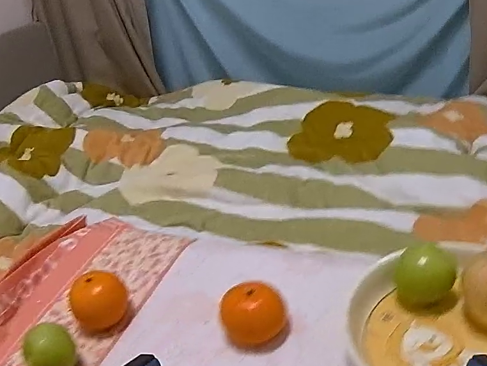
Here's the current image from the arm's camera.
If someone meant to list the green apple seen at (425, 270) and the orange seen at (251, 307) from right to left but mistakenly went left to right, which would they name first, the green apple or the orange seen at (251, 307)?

the orange

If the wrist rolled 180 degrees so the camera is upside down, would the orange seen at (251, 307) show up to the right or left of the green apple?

right

